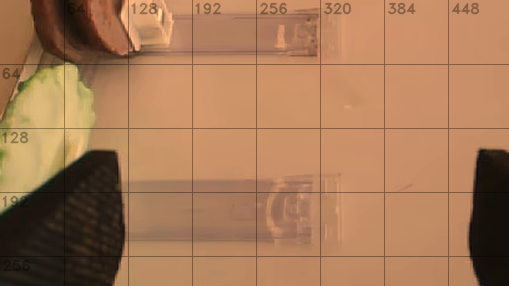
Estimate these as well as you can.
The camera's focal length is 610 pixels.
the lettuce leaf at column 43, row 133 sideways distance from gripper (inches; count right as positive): -5
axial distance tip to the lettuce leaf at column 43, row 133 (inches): 6
